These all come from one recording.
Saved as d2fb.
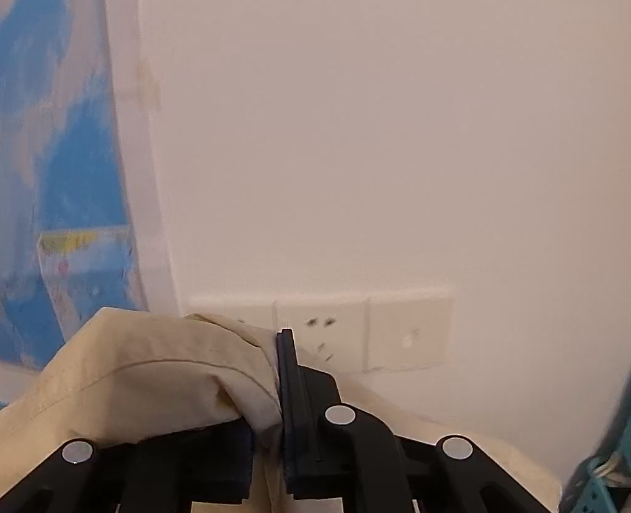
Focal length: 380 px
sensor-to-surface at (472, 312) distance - 32.5 cm
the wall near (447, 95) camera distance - 26.7 cm
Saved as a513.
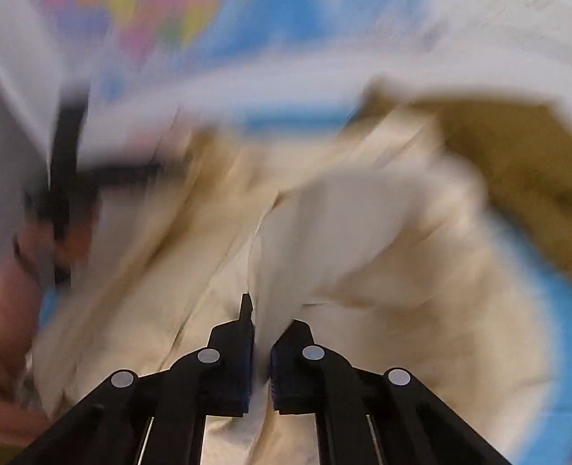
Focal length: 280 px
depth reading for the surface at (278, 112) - 43.2 cm
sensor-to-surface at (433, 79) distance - 28.1 cm
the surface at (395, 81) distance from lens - 30.9 cm
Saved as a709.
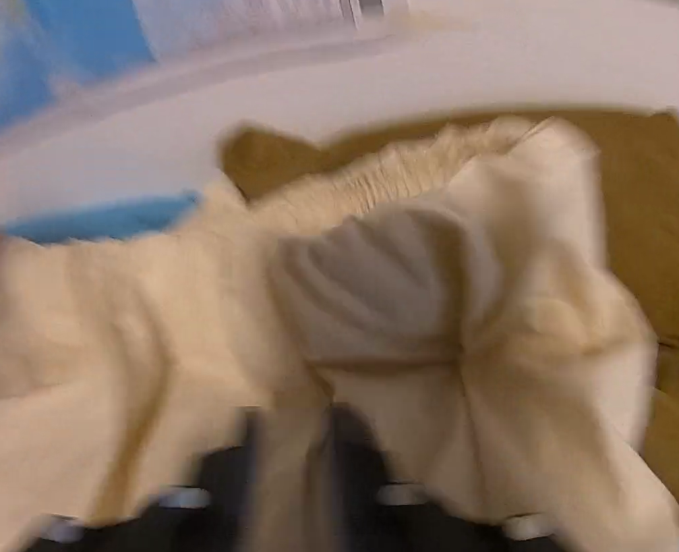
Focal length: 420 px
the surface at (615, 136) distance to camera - 18.1 cm
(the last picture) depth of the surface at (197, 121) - 25.1 cm
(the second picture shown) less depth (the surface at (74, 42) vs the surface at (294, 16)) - The surface at (294, 16)
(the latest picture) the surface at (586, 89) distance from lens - 18.4 cm
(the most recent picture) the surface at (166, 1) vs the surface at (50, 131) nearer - The surface at (166, 1)
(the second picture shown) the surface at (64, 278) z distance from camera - 20.4 cm
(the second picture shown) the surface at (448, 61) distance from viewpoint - 25.0 cm
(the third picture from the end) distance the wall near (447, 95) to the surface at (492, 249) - 13.3 cm
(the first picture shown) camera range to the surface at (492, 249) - 30.7 cm
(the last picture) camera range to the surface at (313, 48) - 20.7 cm
